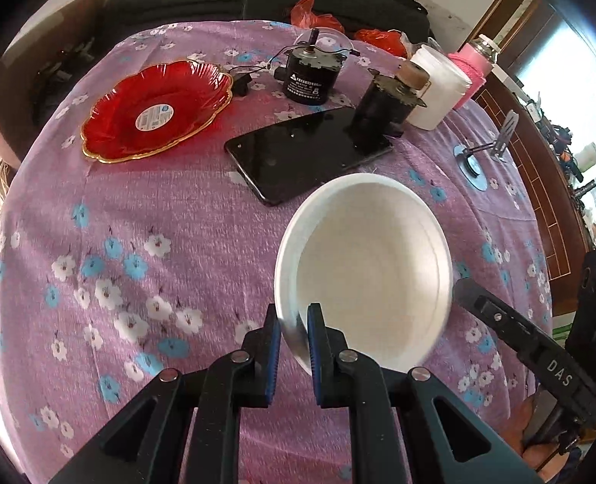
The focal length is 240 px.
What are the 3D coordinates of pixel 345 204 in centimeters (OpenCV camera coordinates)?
(2.9, -2.3, 13.9)

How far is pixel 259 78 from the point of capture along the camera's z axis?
0.23 meters

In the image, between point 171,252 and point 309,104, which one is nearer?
point 171,252

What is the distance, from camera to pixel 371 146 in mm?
222

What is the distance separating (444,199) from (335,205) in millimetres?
176

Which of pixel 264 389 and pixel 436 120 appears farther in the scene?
pixel 436 120

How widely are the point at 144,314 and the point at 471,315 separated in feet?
0.98

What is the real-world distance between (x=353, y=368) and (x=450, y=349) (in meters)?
0.18

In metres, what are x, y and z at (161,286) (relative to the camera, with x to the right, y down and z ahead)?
(-0.095, 0.030, 0.141)

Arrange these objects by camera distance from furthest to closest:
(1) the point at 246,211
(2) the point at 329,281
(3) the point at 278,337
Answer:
(1) the point at 246,211
(2) the point at 329,281
(3) the point at 278,337

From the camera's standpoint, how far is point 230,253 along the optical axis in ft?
0.53

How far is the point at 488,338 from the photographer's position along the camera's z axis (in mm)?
185

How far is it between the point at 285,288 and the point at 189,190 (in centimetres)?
11.6

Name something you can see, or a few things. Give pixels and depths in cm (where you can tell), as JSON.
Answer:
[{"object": "small phone stand", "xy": [473, 168], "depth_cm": 27.8}, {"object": "red glass plate", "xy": [155, 110]}, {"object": "black phone", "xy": [308, 152], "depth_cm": 19.8}, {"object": "white jar", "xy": [438, 91], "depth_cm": 20.9}, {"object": "white bowl", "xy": [365, 274], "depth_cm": 15.2}, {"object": "purple flowered tablecloth", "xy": [143, 221], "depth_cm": 15.1}]

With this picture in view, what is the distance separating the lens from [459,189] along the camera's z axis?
0.811 feet

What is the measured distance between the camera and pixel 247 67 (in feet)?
0.79

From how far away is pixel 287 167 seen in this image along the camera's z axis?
7.36 inches

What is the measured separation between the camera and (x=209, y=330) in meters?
0.14
